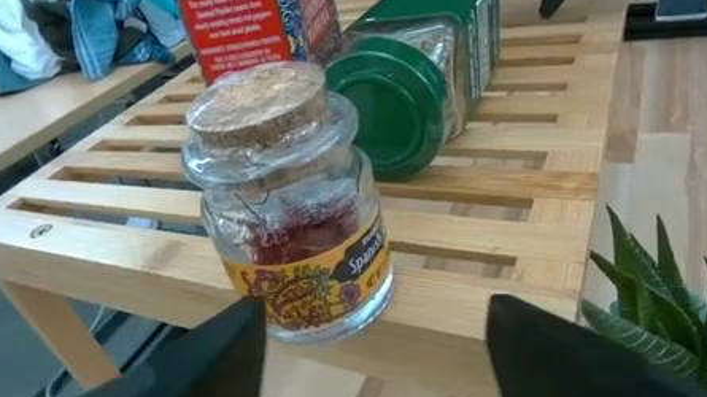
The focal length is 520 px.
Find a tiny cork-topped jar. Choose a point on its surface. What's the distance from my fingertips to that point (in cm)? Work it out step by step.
Where the fingertips would meet: pixel (370, 327), depth: about 11.0 cm
Tiny cork-topped jar: pixel (277, 165), depth: about 11.8 cm
Ahead = object depth - fingertip depth = 11.8 - 11.0 = 0.8 cm
Right of the fingertips: about -2.0 cm
Down from the fingertips: about -3.6 cm
Distance = sqrt(ahead^2 + right^2 + down^2) = sqrt(0.8^2 + (-2.0)^2 + (-3.6)^2) = 4.2 cm
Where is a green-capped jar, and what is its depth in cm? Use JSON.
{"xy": [410, 70], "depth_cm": 16.8}
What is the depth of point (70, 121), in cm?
100.4
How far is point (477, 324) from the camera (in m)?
0.127
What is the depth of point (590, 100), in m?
0.197
